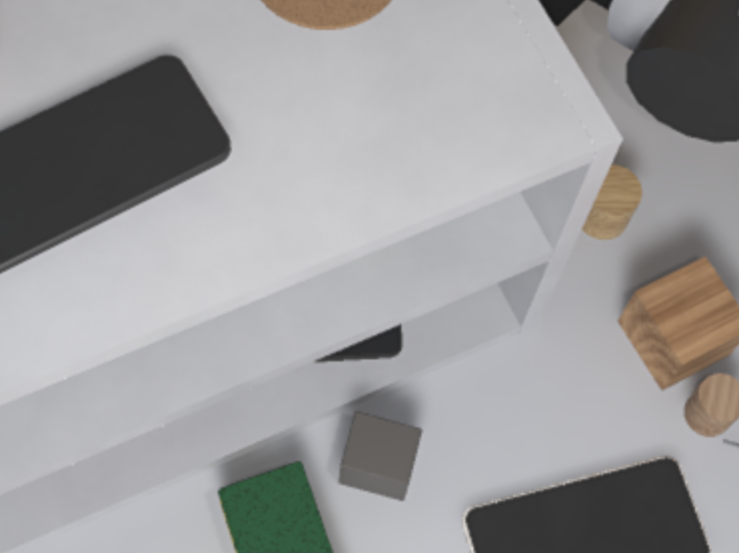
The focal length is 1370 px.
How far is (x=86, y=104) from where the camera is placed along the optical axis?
0.724 meters

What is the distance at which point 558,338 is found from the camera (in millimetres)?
1015

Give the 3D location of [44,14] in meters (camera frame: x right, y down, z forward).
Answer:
(-0.182, -0.146, 0.754)

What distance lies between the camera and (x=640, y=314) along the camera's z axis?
976 mm

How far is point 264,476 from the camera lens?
92.6cm

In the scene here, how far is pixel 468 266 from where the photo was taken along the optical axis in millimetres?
862

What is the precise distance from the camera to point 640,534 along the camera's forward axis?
956 millimetres

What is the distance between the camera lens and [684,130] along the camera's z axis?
3.113 feet

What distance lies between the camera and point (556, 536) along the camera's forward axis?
953 mm

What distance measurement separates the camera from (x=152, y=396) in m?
0.821
